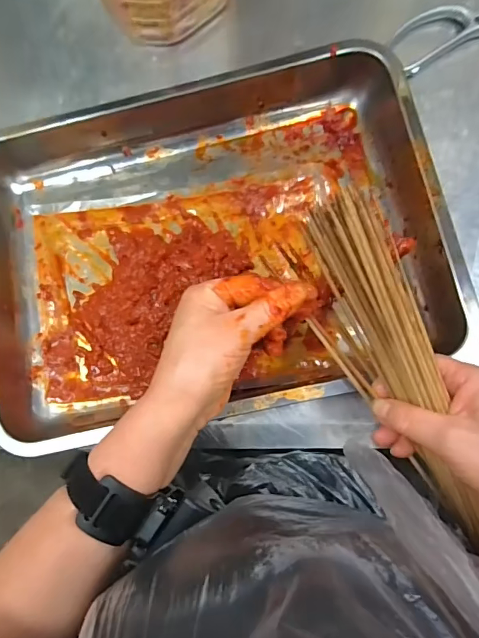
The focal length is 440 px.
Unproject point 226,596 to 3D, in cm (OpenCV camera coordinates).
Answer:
(-0.6, 11.6, 17.7)

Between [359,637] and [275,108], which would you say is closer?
[359,637]

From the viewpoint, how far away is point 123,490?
251 mm

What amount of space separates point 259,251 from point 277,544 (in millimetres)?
269

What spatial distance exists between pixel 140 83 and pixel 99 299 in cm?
22.7

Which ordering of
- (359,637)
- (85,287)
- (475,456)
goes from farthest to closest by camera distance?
1. (85,287)
2. (475,456)
3. (359,637)

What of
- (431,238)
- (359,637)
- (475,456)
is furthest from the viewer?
(431,238)

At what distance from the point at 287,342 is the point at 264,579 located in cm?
22.7

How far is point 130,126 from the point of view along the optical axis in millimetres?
443

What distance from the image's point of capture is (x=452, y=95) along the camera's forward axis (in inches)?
17.16

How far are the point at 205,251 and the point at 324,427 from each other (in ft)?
0.611

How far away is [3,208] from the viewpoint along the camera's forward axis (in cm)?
41.0

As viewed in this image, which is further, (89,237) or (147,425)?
(89,237)

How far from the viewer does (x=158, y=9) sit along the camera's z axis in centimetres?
43.8

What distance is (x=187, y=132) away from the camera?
1.457 ft

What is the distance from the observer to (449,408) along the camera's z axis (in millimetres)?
279

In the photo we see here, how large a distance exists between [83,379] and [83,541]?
16.3cm

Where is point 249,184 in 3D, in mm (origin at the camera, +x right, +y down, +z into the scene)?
(8, -122, 421)

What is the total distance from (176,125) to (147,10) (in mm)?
107

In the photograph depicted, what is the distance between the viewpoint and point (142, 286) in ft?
1.272

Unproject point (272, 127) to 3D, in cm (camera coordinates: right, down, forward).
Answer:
(3.0, -18.0, 44.0)

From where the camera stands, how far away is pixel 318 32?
0.469m

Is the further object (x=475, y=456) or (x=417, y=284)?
(x=417, y=284)
